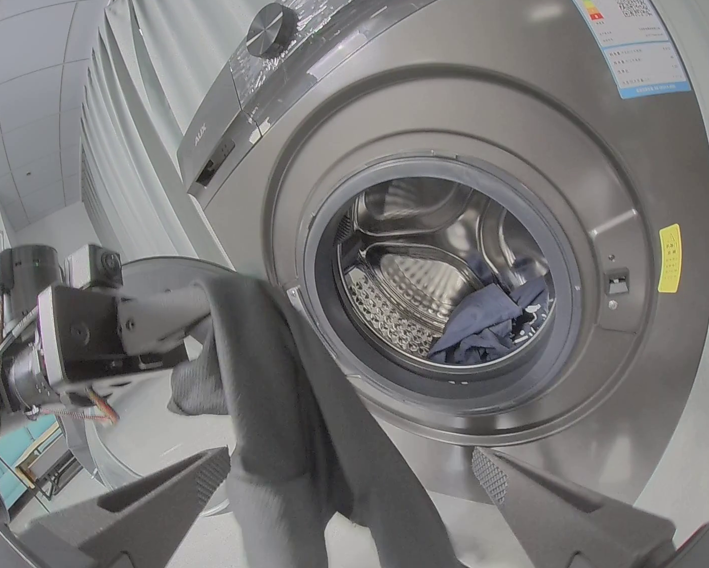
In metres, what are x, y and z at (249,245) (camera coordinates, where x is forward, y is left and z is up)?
(0.379, 0.157, 0.060)

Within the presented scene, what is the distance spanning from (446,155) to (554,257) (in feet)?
0.39

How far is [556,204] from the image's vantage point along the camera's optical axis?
0.17 metres

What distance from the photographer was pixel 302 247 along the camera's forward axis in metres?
0.33

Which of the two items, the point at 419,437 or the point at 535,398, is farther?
the point at 419,437

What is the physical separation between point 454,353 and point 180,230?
1.42m

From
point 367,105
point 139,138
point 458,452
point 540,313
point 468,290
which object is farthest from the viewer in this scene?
point 139,138

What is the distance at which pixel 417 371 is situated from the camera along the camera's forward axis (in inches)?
15.77

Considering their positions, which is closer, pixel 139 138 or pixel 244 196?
pixel 244 196

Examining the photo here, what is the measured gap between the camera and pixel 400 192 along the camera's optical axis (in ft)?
1.78

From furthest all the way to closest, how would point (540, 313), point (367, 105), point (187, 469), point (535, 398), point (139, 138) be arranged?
point (139, 138) → point (540, 313) → point (535, 398) → point (367, 105) → point (187, 469)

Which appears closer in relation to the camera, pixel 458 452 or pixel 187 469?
pixel 187 469

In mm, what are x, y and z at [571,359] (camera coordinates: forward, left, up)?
(207, -215, -68)

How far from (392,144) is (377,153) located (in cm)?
1.7

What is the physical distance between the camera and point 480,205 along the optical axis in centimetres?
44.9

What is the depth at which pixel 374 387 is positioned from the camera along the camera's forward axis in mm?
395

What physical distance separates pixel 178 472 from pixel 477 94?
0.27 metres

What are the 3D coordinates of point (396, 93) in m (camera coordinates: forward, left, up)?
(0.194, -0.036, 0.159)

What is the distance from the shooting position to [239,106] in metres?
0.25

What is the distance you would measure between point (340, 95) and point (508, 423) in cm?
40.9

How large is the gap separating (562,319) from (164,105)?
5.717 ft

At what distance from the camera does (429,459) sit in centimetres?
39.7

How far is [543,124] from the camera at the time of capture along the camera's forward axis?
15.0 cm
